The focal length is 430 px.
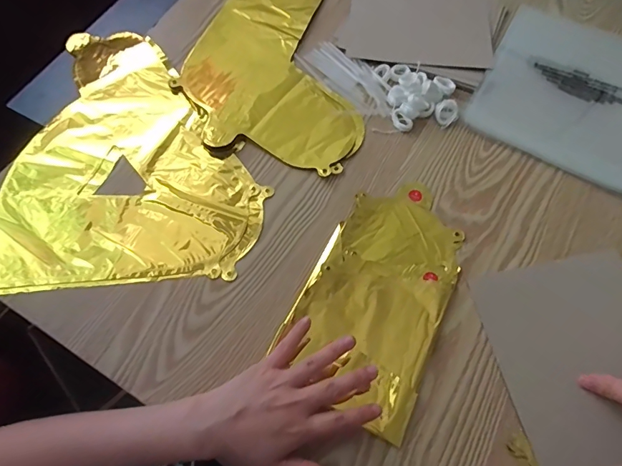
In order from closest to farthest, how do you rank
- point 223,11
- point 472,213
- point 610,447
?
point 610,447
point 472,213
point 223,11

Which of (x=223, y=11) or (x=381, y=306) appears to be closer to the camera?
(x=381, y=306)

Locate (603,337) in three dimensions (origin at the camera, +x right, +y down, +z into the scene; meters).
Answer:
(0.373, 0.134, 0.561)

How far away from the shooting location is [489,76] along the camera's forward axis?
0.56m

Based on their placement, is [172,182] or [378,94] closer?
[172,182]

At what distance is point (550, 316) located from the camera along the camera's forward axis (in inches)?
23.88

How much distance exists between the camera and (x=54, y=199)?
0.48 m

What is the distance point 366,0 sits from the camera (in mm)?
624

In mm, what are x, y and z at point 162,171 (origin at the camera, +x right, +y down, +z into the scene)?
(-177, -72, 499)

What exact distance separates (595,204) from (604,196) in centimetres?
1.7

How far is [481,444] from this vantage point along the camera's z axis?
0.39 metres

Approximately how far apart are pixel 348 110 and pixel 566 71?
290mm

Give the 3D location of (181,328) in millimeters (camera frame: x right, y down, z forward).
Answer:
(-131, 96, 425)

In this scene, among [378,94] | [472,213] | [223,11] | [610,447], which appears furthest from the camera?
[223,11]

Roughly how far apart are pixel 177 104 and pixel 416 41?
0.34 meters

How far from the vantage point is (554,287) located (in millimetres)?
614

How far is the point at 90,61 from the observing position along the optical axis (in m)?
0.58

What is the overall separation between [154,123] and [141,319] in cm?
25.1

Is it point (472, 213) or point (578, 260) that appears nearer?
point (472, 213)

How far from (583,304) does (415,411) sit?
334 millimetres

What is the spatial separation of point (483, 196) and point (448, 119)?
10.8cm

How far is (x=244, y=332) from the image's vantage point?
42.6 cm

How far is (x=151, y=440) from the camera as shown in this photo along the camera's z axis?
0.34 metres
